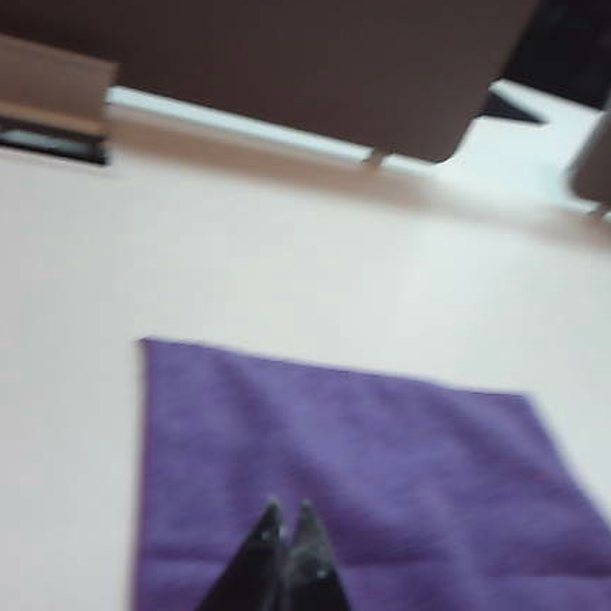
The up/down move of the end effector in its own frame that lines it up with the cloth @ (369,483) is 20.3 centimeters down.
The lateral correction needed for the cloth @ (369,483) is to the right.
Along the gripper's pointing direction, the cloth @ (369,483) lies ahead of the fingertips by 19.8 centimeters.
